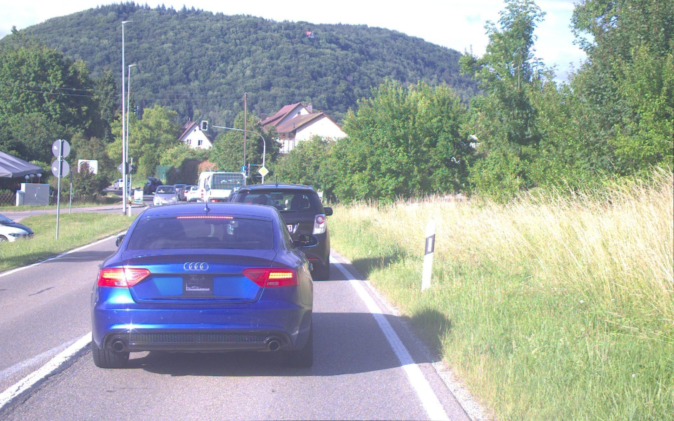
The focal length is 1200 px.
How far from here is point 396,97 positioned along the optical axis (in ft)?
190

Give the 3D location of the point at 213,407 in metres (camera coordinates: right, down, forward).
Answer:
(-0.85, 1.39, 8.36)

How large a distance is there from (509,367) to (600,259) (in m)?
4.85

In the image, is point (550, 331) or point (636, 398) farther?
point (550, 331)

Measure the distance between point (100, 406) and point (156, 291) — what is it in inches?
42.8

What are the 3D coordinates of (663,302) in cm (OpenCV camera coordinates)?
(301, 88, 1098)

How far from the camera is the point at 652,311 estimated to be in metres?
11.7

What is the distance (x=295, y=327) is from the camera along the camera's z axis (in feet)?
30.0

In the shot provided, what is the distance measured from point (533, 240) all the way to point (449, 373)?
951 cm

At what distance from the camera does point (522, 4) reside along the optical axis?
117ft

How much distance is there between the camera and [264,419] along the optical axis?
7.94 metres

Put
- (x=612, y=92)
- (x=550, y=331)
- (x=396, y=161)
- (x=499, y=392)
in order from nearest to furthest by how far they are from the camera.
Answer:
(x=499, y=392)
(x=550, y=331)
(x=612, y=92)
(x=396, y=161)

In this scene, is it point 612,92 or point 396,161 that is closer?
point 612,92

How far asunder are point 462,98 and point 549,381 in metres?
62.8

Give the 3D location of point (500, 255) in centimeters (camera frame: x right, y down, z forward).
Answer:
(261, 77, 1888)

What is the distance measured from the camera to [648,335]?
10.6 meters

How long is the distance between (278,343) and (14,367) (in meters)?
2.50

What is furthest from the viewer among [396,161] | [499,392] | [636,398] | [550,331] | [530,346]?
[396,161]

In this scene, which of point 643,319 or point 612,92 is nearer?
point 643,319

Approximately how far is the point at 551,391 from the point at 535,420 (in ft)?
1.99

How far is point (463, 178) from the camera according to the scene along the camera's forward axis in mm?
69841

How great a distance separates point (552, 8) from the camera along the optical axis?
35575 millimetres

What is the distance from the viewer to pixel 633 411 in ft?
24.2
